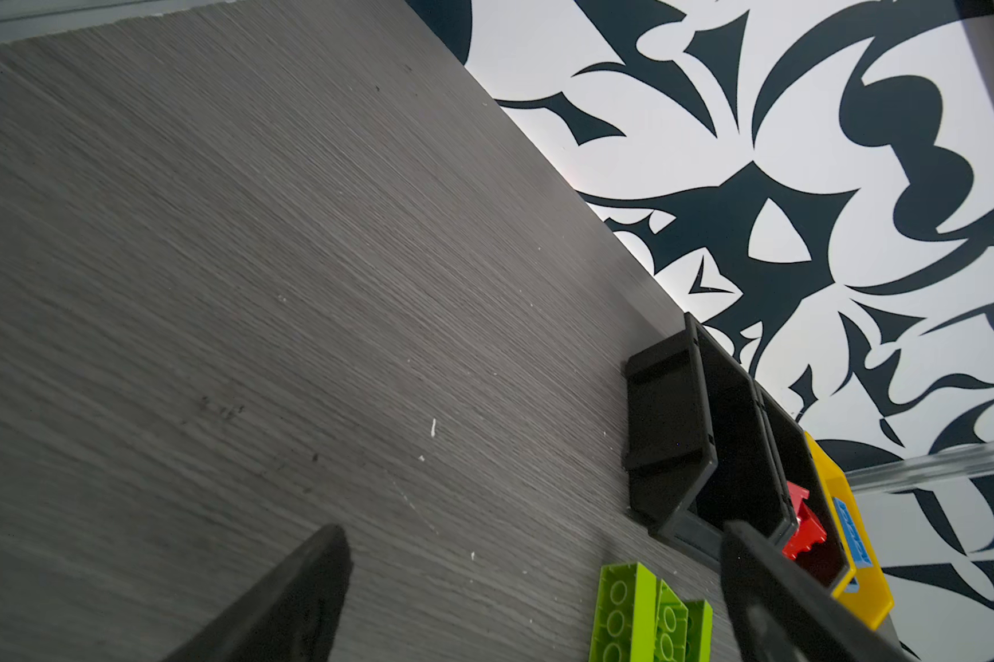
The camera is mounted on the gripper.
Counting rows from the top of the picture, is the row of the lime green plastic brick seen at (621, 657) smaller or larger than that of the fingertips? larger
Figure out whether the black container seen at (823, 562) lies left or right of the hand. right
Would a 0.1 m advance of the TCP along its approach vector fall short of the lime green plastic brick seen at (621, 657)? no
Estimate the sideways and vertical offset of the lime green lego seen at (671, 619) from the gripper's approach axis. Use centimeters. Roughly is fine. right by 10 cm / down by 19 cm
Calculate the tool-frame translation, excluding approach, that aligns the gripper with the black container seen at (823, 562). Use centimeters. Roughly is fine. right by 28 cm / down by 26 cm
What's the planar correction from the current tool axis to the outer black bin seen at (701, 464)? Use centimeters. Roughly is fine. right by 12 cm / down by 11 cm
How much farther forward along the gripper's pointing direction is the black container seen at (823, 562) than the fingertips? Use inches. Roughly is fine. 7 in
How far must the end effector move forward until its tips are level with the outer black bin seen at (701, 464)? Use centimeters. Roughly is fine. 14 cm
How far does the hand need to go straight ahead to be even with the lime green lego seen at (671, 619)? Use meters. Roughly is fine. 0.09 m
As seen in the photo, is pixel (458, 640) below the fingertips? yes
